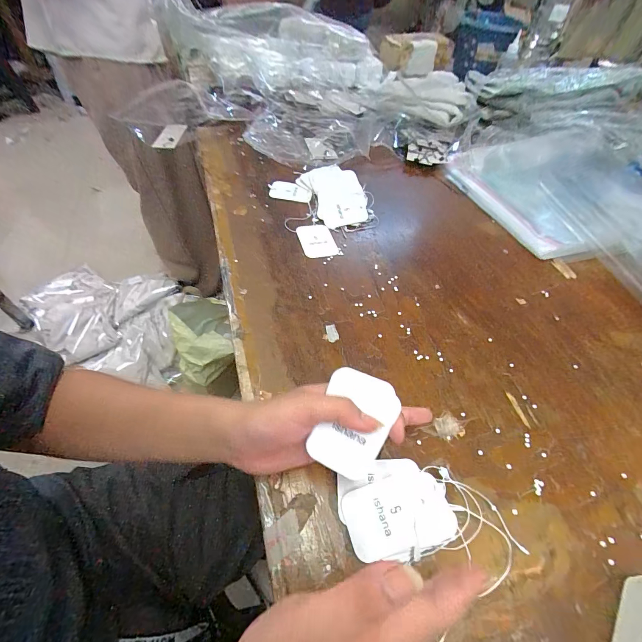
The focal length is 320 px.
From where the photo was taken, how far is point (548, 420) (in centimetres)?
33.1

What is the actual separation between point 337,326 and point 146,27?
2.704 ft

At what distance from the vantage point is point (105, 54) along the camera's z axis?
2.415ft

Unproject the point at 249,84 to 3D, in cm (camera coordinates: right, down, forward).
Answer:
(-16.0, -52.6, 72.1)

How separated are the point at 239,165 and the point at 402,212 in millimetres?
304

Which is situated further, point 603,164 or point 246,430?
point 603,164

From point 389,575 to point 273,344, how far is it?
0.244m

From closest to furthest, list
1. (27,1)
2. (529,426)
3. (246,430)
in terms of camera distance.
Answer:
1. (246,430)
2. (529,426)
3. (27,1)

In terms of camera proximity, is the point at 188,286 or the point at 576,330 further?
the point at 188,286

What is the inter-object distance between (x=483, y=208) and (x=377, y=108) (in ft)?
1.188

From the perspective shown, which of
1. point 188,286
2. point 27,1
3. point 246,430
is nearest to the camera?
point 246,430

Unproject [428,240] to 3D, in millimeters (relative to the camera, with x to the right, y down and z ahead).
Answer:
(167, -124, 502)

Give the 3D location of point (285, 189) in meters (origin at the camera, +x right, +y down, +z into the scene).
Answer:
(-0.061, -0.224, 0.552)

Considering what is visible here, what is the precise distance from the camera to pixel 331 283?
0.429 m

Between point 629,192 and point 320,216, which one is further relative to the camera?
point 629,192

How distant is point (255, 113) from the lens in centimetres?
68.3

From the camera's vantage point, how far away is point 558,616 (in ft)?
0.784

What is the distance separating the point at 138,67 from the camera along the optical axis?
751 mm

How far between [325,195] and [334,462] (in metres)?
0.425

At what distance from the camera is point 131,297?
120.1 cm

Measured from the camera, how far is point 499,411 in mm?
334

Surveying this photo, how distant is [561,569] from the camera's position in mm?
256

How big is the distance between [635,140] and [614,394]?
1.792 feet
